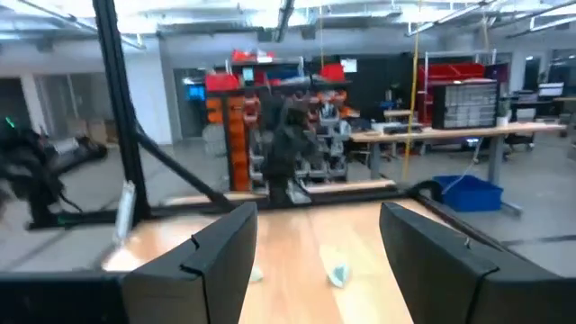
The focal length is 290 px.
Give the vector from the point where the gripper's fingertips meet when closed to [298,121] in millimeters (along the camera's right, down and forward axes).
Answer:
(10, -109, 522)

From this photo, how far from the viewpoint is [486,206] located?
2.590 meters

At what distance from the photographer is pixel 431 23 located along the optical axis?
4.849 meters

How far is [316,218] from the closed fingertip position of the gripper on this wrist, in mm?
605

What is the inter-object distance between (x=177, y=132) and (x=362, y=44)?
3.575 meters

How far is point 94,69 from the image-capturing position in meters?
4.849

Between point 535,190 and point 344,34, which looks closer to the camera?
point 535,190

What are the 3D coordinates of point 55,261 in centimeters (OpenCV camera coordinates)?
(-181.8, 76.7, 224.4)

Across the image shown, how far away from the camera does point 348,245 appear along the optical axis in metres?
0.569

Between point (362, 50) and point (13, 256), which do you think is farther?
point (362, 50)

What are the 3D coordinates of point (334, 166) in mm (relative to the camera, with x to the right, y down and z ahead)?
(377, 25, 2414)

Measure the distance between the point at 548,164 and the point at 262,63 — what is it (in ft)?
13.169

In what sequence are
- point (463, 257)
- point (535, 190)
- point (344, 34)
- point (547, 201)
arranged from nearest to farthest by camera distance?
point (463, 257), point (547, 201), point (535, 190), point (344, 34)

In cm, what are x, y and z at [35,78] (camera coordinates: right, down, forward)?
(-417.4, -139.0, 475.2)

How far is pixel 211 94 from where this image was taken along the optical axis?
2.586 metres

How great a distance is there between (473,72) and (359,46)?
6.254 feet

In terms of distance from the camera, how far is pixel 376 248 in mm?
551

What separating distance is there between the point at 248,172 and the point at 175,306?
2702mm

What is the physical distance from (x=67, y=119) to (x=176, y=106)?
1.822m

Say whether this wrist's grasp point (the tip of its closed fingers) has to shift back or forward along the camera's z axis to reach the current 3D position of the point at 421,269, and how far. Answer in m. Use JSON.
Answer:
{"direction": "back", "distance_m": 0.031}

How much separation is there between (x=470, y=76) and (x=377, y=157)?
2.072 meters

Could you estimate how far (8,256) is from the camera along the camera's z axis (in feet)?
7.703

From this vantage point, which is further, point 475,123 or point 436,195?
point 475,123

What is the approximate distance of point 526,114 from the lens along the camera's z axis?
13.544ft

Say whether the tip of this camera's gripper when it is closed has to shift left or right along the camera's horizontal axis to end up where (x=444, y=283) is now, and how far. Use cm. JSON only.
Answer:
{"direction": "right", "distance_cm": 2.7}

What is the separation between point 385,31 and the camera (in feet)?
16.207

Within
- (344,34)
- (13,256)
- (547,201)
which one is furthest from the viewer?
(344,34)
